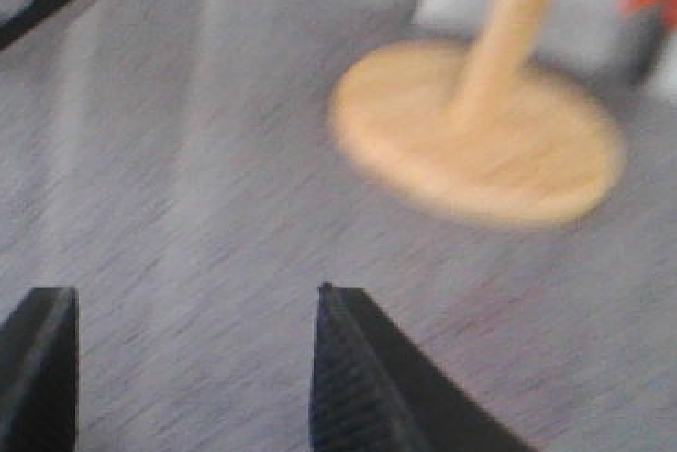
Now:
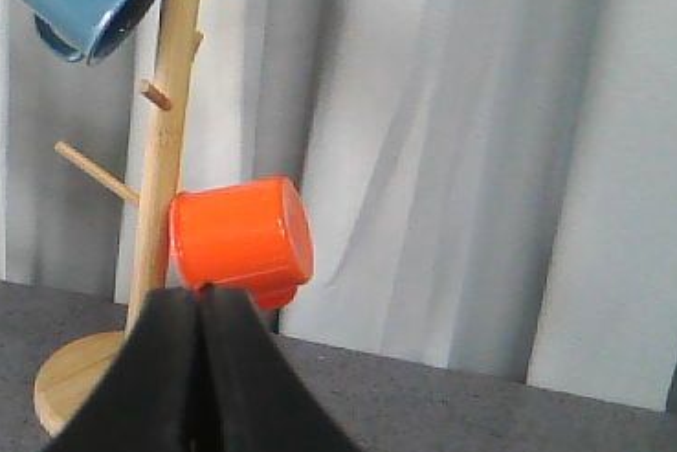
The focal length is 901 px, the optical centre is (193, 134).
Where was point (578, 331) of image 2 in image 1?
out of view
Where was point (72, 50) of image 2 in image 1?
out of view
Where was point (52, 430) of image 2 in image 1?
[363, 154]
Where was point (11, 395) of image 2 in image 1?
[303, 106]
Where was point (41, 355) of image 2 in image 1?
[335, 65]
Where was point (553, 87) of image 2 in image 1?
out of view
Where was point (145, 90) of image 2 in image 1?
out of view
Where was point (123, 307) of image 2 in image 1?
[436, 26]
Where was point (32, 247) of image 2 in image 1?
out of view
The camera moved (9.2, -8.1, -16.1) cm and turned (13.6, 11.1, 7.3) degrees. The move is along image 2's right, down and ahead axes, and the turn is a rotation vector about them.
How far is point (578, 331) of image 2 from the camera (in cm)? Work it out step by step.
Match in image 1: out of view, so can't triangulate
Depth by eye ~ 65.2 cm
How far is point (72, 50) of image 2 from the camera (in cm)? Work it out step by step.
Match in image 1: out of view, so can't triangulate
Depth by eye ~ 56.0 cm
